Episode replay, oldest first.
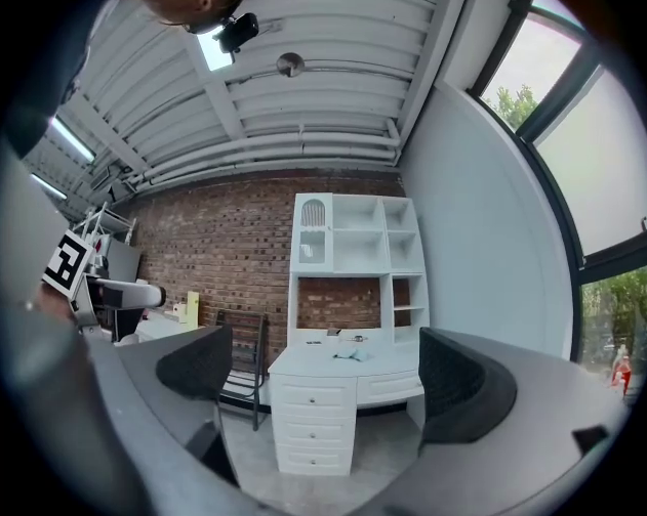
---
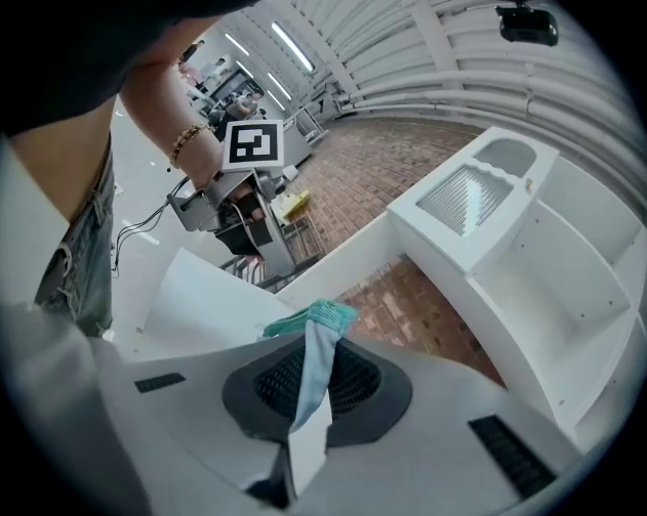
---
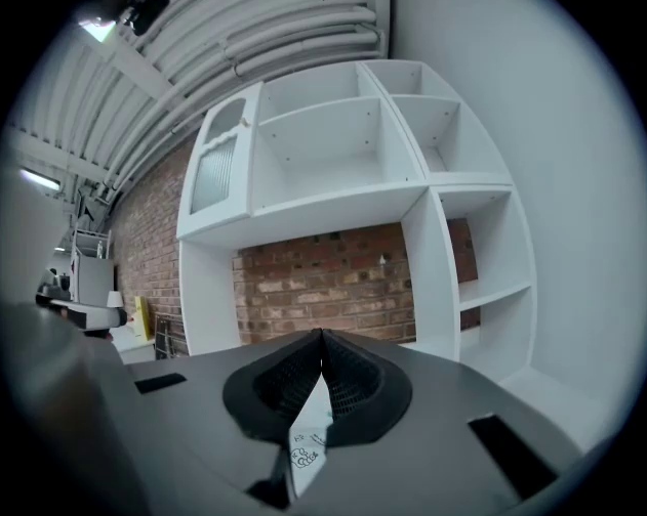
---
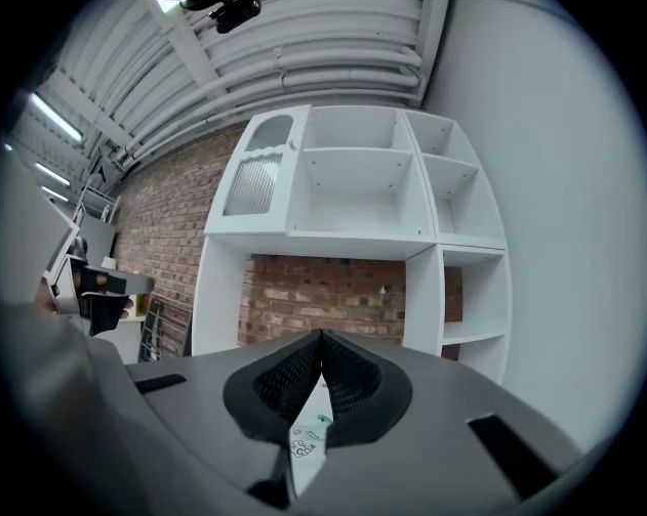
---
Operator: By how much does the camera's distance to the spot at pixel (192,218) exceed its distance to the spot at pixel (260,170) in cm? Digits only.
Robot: 39
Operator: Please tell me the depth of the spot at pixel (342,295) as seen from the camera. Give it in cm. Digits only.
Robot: 65
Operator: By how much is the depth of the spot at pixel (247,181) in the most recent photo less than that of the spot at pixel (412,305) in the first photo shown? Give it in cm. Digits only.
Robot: 68
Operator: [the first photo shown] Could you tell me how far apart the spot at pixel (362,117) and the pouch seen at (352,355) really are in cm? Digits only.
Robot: 219
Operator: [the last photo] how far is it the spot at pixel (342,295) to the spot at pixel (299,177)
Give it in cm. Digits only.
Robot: 49
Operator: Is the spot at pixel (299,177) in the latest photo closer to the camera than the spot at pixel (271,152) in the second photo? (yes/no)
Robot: no
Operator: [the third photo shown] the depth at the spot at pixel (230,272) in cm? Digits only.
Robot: 59
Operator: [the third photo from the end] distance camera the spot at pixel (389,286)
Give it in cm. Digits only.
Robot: 64
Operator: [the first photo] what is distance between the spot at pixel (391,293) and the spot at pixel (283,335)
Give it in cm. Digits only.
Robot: 94
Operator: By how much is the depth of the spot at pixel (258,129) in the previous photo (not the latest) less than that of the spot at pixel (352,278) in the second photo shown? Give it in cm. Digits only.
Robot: 25
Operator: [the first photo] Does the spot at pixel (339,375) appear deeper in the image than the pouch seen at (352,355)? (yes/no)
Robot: no
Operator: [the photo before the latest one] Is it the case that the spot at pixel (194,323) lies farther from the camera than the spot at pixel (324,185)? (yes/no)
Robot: no
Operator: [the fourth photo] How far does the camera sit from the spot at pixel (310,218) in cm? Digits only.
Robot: 65
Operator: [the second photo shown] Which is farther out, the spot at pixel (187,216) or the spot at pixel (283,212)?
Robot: spot at pixel (283,212)
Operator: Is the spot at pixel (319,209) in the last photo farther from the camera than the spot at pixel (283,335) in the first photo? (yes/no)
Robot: no
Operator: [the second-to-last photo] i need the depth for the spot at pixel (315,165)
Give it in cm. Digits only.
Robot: 58
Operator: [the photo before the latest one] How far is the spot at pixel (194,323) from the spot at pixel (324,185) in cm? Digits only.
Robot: 66
